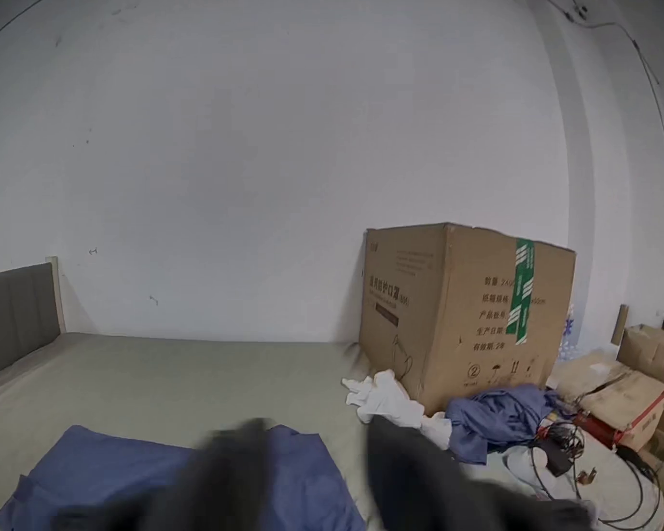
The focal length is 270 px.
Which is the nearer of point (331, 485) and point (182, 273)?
point (331, 485)

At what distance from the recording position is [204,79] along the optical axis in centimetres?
98.8

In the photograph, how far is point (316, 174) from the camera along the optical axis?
1.114 metres

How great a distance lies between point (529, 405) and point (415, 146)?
1.107 meters

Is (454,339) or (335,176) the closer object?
(454,339)

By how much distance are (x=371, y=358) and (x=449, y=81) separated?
55.68 inches

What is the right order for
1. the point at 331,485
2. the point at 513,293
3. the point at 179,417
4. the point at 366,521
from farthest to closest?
the point at 513,293 → the point at 179,417 → the point at 331,485 → the point at 366,521

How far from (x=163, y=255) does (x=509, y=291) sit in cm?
125.7

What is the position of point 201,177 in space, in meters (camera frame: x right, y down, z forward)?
(-0.536, -0.383, 1.037)

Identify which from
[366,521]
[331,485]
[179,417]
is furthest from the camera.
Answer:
[179,417]

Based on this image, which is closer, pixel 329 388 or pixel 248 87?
pixel 329 388

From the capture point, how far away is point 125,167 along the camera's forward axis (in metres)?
0.966

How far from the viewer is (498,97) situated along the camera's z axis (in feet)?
3.963

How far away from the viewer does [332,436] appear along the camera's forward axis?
543mm

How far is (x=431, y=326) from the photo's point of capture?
0.610 meters

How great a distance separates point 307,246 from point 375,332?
444mm

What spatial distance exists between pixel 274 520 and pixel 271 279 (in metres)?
0.908

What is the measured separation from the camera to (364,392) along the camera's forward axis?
0.713m

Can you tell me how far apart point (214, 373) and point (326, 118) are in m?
1.095

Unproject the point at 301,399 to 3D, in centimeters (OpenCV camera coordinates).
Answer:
(-8.2, 36.9, 69.2)

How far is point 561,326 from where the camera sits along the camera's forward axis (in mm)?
670

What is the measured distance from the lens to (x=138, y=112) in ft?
3.110

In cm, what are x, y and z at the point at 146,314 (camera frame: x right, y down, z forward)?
(-83.6, 20.0, 104.1)
